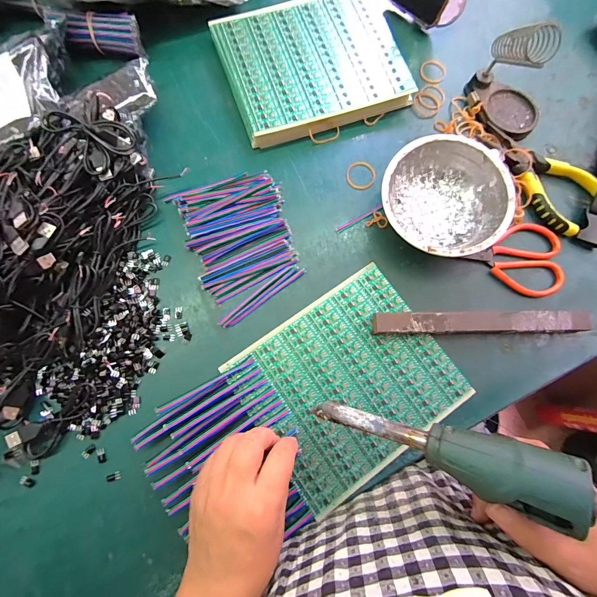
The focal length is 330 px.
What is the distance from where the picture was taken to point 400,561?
214 millimetres

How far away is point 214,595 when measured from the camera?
0.720ft

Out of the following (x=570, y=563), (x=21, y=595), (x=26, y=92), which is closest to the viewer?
(x=570, y=563)

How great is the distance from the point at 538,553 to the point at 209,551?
215mm

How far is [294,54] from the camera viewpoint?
1.260ft

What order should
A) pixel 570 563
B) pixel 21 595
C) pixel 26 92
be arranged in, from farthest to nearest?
pixel 26 92 > pixel 21 595 > pixel 570 563

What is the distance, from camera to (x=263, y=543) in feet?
0.73

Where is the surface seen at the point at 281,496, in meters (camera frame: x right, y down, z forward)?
(-0.012, 0.142, 0.236)

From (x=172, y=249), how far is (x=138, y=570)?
0.29 m

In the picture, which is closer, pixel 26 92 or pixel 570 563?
pixel 570 563

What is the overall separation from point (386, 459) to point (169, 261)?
0.958ft

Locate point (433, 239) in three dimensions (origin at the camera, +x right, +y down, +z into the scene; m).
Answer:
(0.147, -0.065, 0.356)

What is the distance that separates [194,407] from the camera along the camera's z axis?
303 millimetres

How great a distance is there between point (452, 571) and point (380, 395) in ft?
0.46

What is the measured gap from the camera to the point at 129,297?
1.073 ft

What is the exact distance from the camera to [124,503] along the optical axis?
11.46 inches

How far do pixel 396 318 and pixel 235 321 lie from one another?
0.525 feet

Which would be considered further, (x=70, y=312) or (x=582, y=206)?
(x=582, y=206)

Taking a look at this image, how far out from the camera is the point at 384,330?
1.050 feet

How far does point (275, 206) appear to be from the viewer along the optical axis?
357 mm

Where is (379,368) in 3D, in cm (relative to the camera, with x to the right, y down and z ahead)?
(8.0, 7.0, 32.6)

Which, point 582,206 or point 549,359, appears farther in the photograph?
point 582,206

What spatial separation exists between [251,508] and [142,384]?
161mm
